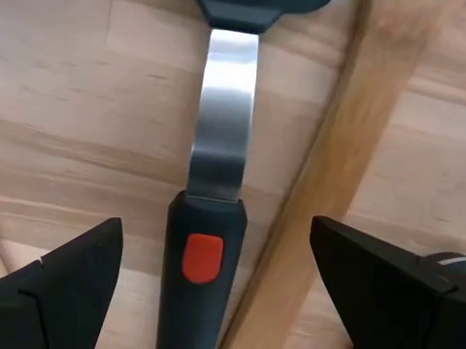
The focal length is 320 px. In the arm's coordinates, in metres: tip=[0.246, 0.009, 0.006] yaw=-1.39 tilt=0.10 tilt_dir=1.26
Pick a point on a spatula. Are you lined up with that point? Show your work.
Spatula: pixel (216, 194)
Spot straight below the gripper: (222, 227)
Gap right in the picture ~ -0.003 m
Gap up in the picture ~ 0.012 m
Picture right, in the arm's axes = (cos(yaw), sin(yaw)) = (cos(-1.39), sin(-1.39)) = (0.180, -0.984)
Picture up, in the arm's axes = (-sin(yaw), cos(yaw)) = (0.984, 0.180)
Move = gap right * picture right + gap up * picture up = -0.003 * (0.180, -0.984) + 0.012 * (0.984, 0.180) = (0.011, 0.005) m
New position = tip + move = (0.246, 0.009) + (0.011, 0.005) = (0.257, 0.014) m
Length of the move = sqrt(0.011**2 + 0.005**2) = 0.012 m
Lined up (within 0.02 m)? 0.012 < 0.02, so yes
